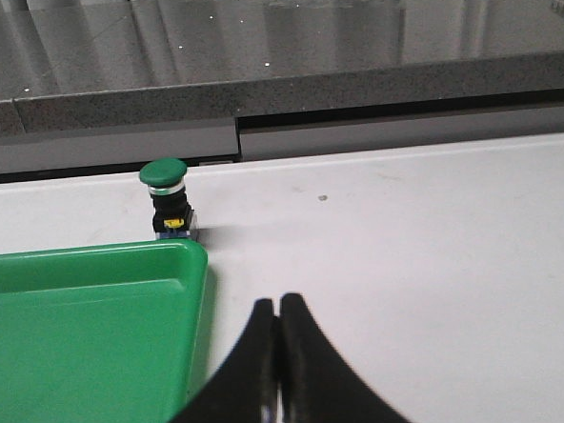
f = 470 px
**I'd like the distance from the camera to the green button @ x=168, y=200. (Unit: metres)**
0.377 metres

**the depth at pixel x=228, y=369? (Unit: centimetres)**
8.1 centimetres

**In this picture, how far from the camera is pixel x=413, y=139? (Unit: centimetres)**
54.9 centimetres

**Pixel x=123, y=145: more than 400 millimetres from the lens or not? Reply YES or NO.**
YES

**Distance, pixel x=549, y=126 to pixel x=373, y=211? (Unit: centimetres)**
26.3 centimetres

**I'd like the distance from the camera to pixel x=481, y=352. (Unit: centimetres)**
30.2 centimetres

